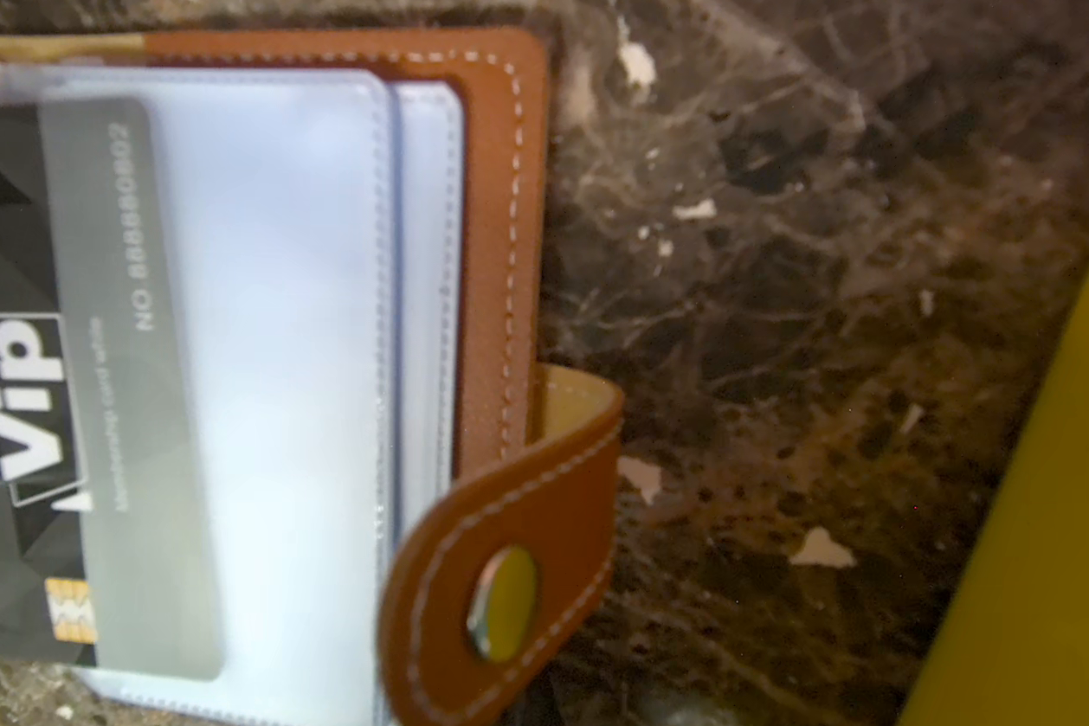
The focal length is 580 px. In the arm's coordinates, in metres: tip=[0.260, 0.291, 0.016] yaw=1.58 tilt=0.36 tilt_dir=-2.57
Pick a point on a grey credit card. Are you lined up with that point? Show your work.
Grey credit card: at (4, 204)
Where the gripper would land: (497, 661)
Error right in the image ~ -0.070 m
Error up in the image ~ 0.071 m
Image right, in the arm's axes = (cos(yaw), sin(yaw)) = (cos(1.58), sin(1.58)) = (-0.009, 1.000)
Image up, in the arm's axes = (-sin(yaw), cos(yaw)) = (-1.000, -0.009)
Move = error right * image right + error up * image up = -0.070 * (-0.009, 1.000) + 0.071 * (-1.000, -0.009) = (-0.070, -0.071) m
Target = tip + move = (0.260, 0.291) + (-0.070, -0.071) = (0.190, 0.220) m
Distance to move = sqrt((-0.070)**2 + (-0.071)**2) = 0.100 m
Lined up (within 0.02 m)? 0.100 >= 0.02, so no
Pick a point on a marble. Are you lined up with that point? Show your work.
Marble: at (887, 28)
Where the gripper would land: (497, 661)
Error right in the image ~ 0.051 m
Error up in the image ~ 0.090 m
Image right, in the arm's axes = (cos(yaw), sin(yaw)) = (cos(1.58), sin(1.58)) = (-0.009, 1.000)
Image up, in the arm's axes = (-sin(yaw), cos(yaw)) = (-1.000, -0.009)
Move = error right * image right + error up * image up = 0.051 * (-0.009, 1.000) + 0.090 * (-1.000, -0.009) = (-0.090, 0.050) m
Target = tip + move = (0.260, 0.291) + (-0.090, 0.050) = (0.170, 0.341) m
Distance to move = sqrt((-0.090)**2 + 0.050**2) = 0.103 m
Lined up (within 0.02 m)? 0.103 >= 0.02, so no
